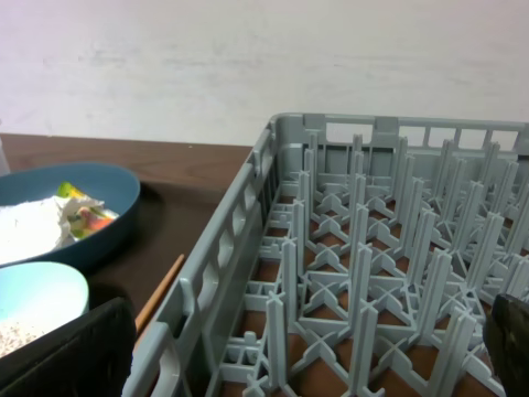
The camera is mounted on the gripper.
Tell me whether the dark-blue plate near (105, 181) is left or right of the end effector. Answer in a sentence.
Compared with the jaws, the dark-blue plate near (105, 181) is off to the left.
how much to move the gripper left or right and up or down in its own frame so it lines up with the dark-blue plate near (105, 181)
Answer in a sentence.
In the end effector's frame, pointing the fingers straight at the dark-blue plate near (105, 181) calls for a shift of 9.8 in left and 3.7 in down.
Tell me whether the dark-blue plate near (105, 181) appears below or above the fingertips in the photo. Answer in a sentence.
The dark-blue plate near (105, 181) appears above the fingertips in the photo.
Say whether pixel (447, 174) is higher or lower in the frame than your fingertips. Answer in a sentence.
Pixel (447, 174) is higher in the frame.
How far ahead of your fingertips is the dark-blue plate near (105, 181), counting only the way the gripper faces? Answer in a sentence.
The dark-blue plate near (105, 181) lies ahead of the gripper tips, along the gripper axis, by 13.3 in.
